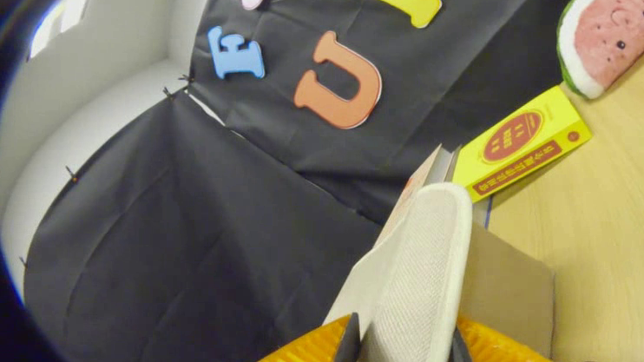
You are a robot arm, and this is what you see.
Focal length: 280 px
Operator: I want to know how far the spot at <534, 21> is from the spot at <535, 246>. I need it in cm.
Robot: 63.1 cm.
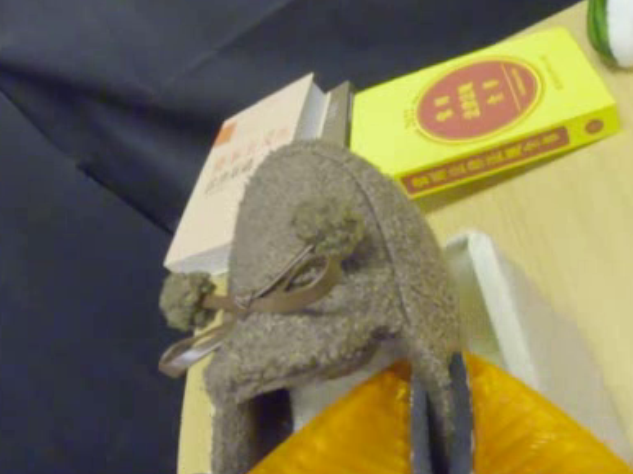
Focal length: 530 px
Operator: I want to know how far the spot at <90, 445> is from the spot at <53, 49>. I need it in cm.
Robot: 82.6 cm.
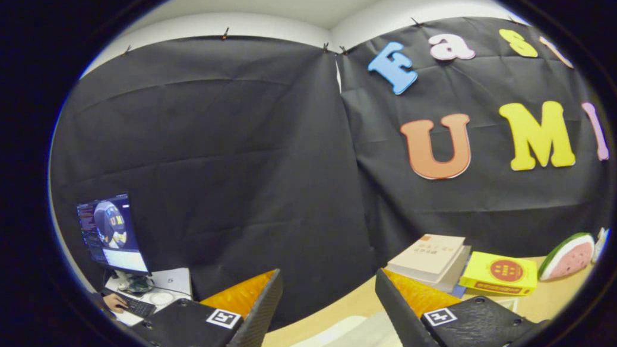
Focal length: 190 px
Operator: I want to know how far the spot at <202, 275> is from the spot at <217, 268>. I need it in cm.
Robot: 10.5 cm.
